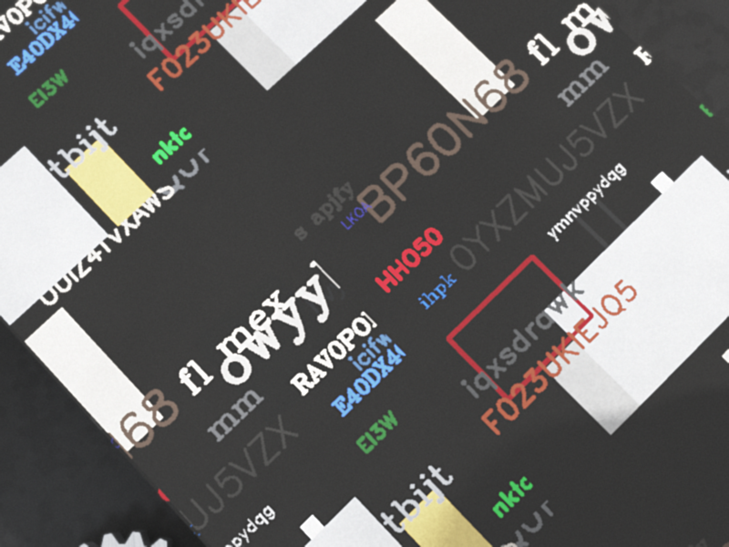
From where this photo was taken, how far away is the surface at (601,63), in centimetres? Return JSON.
Answer: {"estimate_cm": 26.2}
Between the surface at (188,496) and the surface at (385,298), what's the distance, in centimetres? Return JSON.
Answer: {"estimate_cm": 6.5}
what depth is the surface at (385,298) at
I need it in centimetres. Return JSON.
Answer: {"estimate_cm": 25.2}
